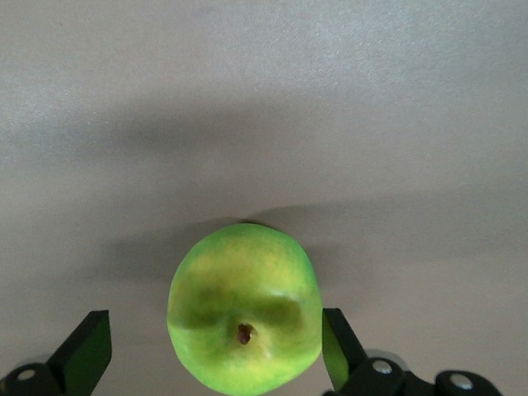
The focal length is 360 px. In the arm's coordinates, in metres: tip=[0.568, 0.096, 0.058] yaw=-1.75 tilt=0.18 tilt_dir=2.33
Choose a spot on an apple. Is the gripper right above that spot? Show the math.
Apple: at (244, 304)
Spot straight below the gripper: (216, 316)
Gap right in the picture ≈ 0.013 m
Gap up in the picture ≈ 0.011 m
Picture right, in the arm's axes = (cos(yaw), sin(yaw)) = (cos(-1.75), sin(-1.75)) = (-0.178, -0.984)
Picture up, in the arm's axes = (-sin(yaw), cos(yaw)) = (0.984, -0.178)
Move = gap right · picture right + gap up · picture up = 0.013 · (-0.178, -0.984) + 0.011 · (0.984, -0.178) = (0.009, -0.015) m
New position = tip + move = (0.568, 0.096) + (0.009, -0.015) = (0.577, 0.081) m
Length of the move = √(0.009² + (-0.015)²) = 0.017 m
Lined up (within 0.02 m)? 0.017 < 0.02, so yes
